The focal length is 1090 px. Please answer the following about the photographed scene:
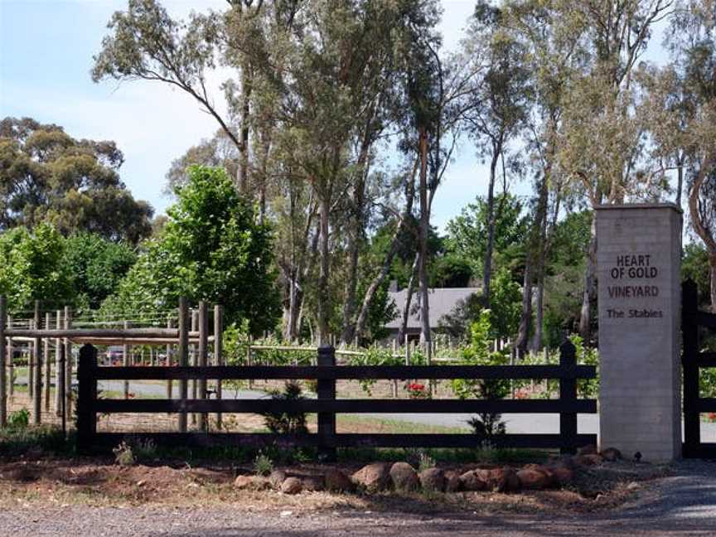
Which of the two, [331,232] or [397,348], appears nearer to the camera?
[397,348]

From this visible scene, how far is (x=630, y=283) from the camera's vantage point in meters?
13.0

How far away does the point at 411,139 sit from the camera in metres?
54.3

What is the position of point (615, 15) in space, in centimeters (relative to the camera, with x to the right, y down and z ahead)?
(1159, -1140, 4919)

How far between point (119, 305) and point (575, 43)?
2386 cm

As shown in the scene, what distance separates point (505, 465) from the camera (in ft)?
39.2

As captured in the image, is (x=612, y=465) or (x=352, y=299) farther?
(x=352, y=299)

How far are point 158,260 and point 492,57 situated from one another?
66.2 ft

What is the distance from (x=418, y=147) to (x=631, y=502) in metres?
44.9

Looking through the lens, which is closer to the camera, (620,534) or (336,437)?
(620,534)

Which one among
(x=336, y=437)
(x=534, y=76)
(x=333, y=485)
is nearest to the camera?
(x=333, y=485)

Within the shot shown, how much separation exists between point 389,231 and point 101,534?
51504 millimetres

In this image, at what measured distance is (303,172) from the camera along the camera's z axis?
4972 cm

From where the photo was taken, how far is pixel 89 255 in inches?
2704

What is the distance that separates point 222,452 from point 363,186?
42689 mm

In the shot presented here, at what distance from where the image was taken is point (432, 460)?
471 inches

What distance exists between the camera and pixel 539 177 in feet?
178

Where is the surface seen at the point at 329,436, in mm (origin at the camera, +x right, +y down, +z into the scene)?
(-327, 1918, 12484)

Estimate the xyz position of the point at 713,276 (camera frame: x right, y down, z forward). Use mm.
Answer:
(16132, 358, 49625)

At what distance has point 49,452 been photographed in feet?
42.6

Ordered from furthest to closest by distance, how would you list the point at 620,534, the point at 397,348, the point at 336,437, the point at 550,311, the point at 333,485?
the point at 550,311 > the point at 397,348 > the point at 336,437 > the point at 333,485 > the point at 620,534

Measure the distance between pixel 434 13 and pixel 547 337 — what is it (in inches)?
995

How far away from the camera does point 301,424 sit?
514 inches
